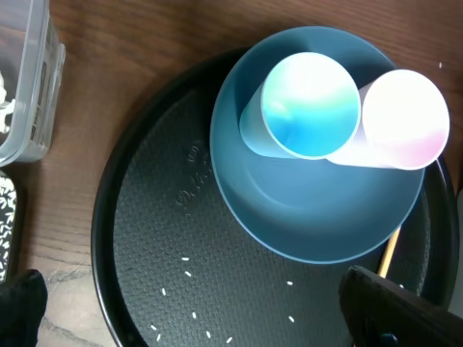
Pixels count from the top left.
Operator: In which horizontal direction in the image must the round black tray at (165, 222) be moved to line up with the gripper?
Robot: right
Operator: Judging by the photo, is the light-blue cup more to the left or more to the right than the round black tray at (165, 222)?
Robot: right
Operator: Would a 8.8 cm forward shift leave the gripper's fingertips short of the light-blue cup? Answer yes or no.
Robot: yes
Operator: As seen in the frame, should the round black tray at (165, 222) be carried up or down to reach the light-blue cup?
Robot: up
